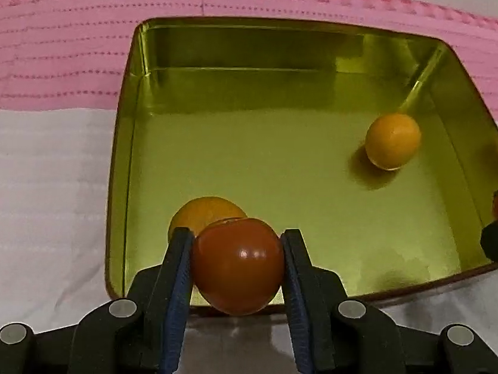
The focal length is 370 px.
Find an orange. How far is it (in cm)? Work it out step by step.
Pixel: (201, 214)
Opposite edges: (169, 227), (233, 203)
Span in the image = √((233 − 169)² + (227 − 203)²) = 68 px
True span ≈ 3.4 cm
Distance from the camera = focal length × true span ÷ span in the image = 370 × 3.4 ÷ 68 = 18.5 cm
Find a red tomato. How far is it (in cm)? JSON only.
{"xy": [238, 266], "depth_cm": 10.1}
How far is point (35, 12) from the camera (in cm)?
29.7
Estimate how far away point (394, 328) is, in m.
0.070
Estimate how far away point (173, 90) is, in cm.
25.9
